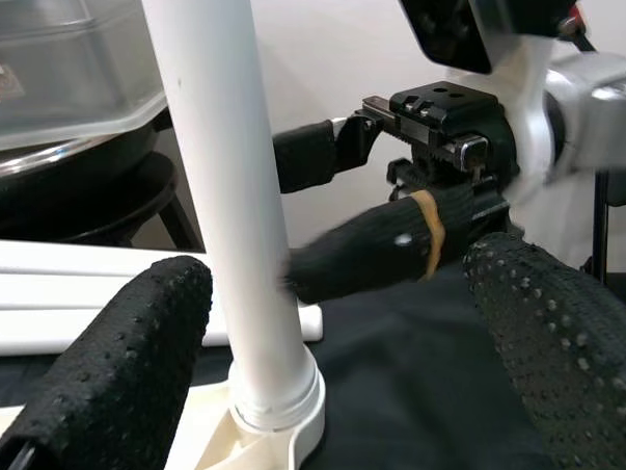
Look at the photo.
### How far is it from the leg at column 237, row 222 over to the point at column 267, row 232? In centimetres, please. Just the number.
1.5

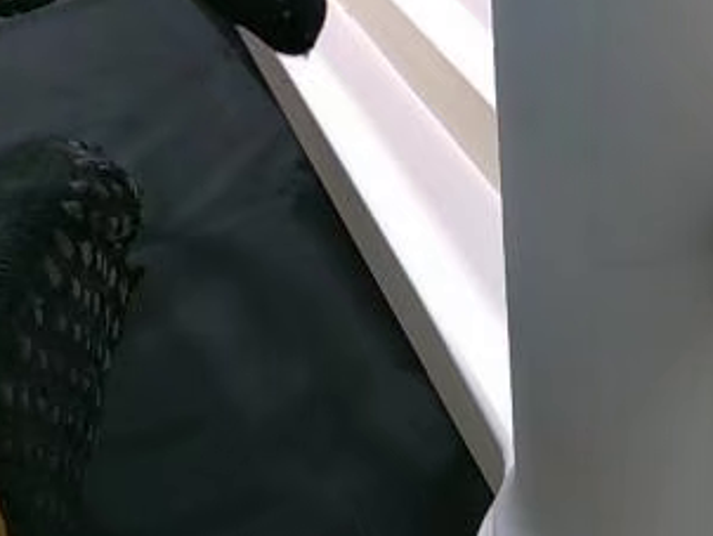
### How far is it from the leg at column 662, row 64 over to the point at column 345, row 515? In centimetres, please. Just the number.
16.8

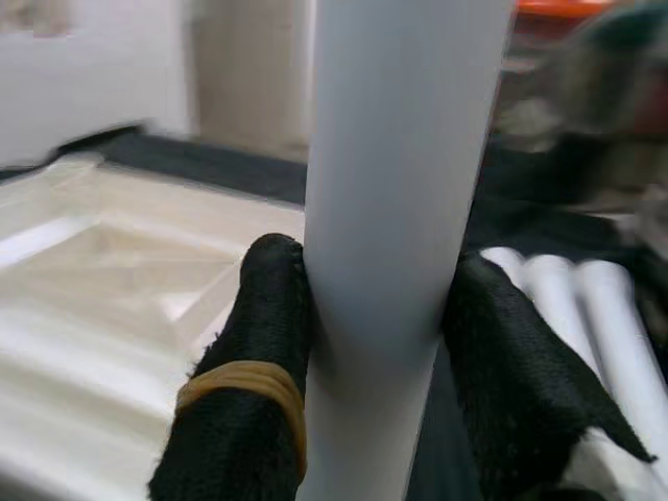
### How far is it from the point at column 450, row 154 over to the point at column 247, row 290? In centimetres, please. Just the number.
4.1

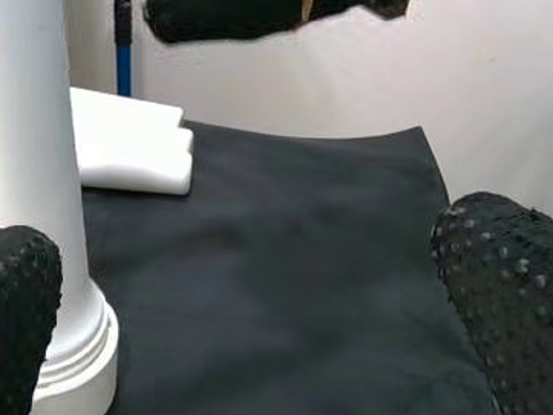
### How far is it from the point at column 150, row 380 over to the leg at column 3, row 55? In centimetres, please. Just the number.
16.7

